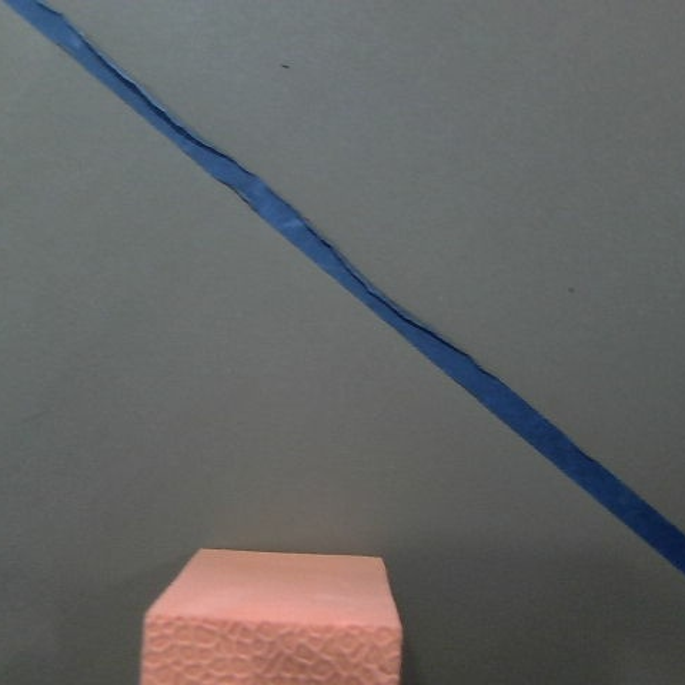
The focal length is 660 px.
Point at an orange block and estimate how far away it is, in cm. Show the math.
Pixel: (273, 621)
Opposite edges: (146, 617), (398, 617)
Apparent size = 398 - 146 = 252 px
Actual size ~ 5.8 cm
Distance from the camera = focal length * actual size / apparent size = 660 * 5.8 / 252 = 15.2 cm
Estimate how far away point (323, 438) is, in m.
0.217
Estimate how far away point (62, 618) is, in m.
0.213
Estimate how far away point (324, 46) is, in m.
0.227
